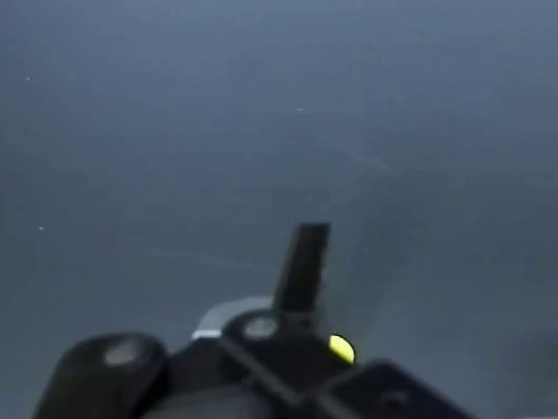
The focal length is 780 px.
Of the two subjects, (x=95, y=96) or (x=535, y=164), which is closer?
(x=535, y=164)

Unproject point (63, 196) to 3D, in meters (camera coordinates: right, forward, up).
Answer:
(-0.151, 0.590, 0.010)

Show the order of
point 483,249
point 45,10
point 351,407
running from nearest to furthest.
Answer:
1. point 351,407
2. point 483,249
3. point 45,10

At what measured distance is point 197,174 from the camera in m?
0.547

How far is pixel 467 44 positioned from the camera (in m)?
0.451

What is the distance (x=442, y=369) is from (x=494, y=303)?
2.59 inches

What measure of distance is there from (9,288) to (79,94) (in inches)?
6.99

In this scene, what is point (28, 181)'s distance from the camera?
595mm

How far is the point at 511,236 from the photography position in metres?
0.488

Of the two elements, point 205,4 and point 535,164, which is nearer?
point 535,164

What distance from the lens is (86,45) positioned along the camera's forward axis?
0.537 m

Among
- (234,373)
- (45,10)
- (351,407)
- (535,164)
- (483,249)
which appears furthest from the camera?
(45,10)

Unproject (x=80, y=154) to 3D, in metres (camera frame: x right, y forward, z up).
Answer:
(-0.136, 0.572, 0.039)

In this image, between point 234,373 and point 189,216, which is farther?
point 189,216

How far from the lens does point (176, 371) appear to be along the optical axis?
118 millimetres

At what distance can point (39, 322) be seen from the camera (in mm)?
644

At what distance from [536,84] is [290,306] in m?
0.364

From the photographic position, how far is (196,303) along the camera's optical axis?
1.933ft

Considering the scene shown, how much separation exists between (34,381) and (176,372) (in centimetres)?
59.2

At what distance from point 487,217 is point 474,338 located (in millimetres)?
91

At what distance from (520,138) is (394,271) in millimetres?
127

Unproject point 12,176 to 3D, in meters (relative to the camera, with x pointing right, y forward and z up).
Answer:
(-0.188, 0.598, 0.025)

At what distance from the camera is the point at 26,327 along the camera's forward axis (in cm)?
65.1
